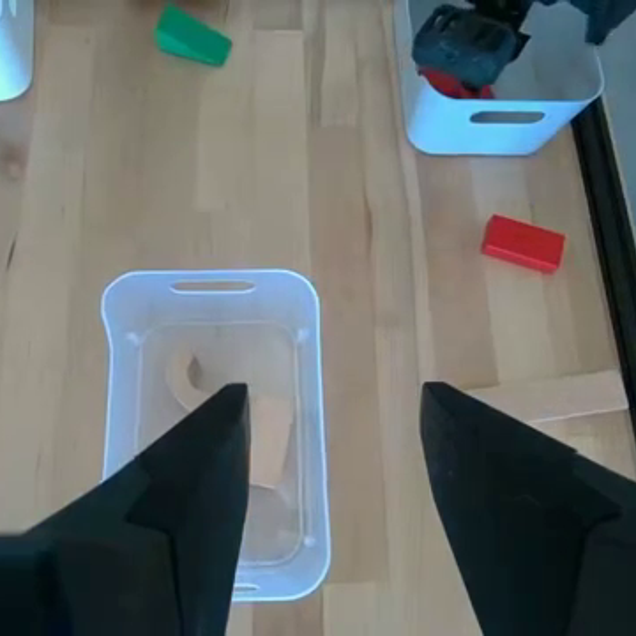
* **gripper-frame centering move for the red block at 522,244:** 18 centimeters to the right / 5 centimeters down.
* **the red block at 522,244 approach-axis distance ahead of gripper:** 36 centimeters.
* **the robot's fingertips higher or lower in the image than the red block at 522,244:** Lower.
